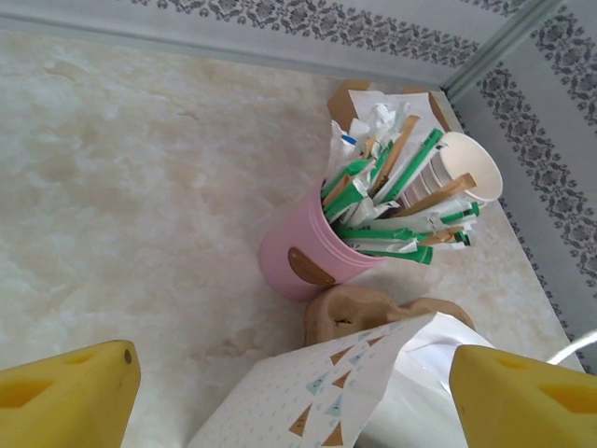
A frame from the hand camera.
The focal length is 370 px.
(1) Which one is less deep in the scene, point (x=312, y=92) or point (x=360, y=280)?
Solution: Point (x=360, y=280)
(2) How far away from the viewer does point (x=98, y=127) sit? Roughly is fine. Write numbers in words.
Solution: Forty-four centimetres
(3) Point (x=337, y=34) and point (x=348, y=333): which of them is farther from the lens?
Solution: Point (x=337, y=34)
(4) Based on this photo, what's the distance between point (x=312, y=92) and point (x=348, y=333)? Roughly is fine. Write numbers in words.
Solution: Forty-one centimetres
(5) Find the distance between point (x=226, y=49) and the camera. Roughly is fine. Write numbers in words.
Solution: Sixty centimetres
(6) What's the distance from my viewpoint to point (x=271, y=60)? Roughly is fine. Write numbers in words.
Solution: Sixty-four centimetres
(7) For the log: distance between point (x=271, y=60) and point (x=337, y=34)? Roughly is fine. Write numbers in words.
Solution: Thirteen centimetres
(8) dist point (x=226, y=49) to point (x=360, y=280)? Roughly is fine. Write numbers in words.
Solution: Forty-two centimetres
